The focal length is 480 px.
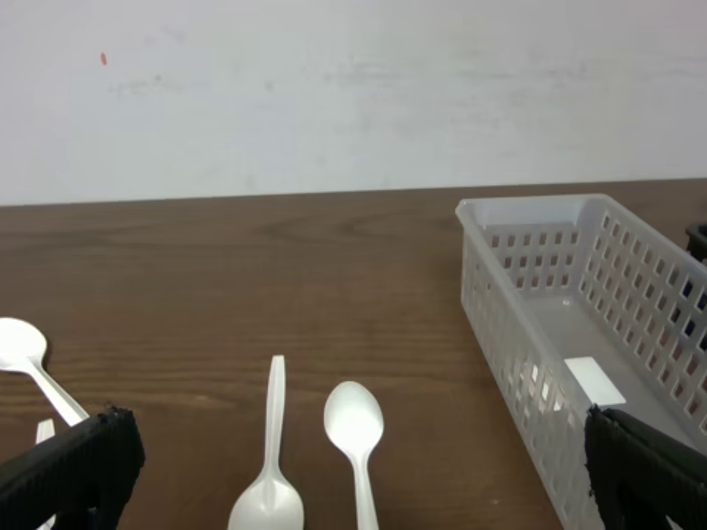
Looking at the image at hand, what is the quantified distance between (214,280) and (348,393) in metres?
0.20

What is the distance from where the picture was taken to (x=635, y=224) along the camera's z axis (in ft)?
1.15

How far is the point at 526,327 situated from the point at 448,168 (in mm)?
395

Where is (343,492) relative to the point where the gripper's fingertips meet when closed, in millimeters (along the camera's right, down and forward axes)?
(-5, 96, 176)

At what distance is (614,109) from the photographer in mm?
609

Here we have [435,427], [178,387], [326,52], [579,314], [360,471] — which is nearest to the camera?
[360,471]

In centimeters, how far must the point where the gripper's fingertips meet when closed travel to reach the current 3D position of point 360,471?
20.4

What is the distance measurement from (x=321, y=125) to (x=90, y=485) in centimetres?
54.6

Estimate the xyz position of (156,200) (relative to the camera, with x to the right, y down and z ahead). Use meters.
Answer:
(-0.251, -0.082, 0.612)

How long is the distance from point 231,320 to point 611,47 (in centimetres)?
54.1

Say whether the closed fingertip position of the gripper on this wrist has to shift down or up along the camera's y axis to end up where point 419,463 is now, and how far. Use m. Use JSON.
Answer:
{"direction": "down", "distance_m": 0.085}

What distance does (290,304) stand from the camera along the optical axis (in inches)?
16.72

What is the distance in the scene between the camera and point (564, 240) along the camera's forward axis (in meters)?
0.40

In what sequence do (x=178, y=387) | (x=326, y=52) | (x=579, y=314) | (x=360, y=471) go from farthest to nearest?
(x=326, y=52) > (x=579, y=314) > (x=178, y=387) > (x=360, y=471)

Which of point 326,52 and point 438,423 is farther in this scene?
point 326,52

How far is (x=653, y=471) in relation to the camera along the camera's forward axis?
0.237 ft

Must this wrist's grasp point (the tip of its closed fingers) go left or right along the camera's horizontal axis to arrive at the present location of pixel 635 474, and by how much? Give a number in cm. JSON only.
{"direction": "right", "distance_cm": 4.6}

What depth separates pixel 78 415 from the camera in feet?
1.03

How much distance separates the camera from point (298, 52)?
1.770 ft

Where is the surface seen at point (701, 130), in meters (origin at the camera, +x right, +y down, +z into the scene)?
(0.470, -0.182, 0.635)

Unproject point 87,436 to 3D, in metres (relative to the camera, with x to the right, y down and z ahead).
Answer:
(-0.045, 0.029, 0.080)

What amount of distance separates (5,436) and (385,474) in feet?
0.79

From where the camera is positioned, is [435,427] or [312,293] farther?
[312,293]

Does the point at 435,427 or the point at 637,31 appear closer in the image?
the point at 435,427

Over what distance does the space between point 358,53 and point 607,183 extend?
1.283 ft

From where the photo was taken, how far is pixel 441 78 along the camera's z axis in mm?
569

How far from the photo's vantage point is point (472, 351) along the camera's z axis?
1.219 ft
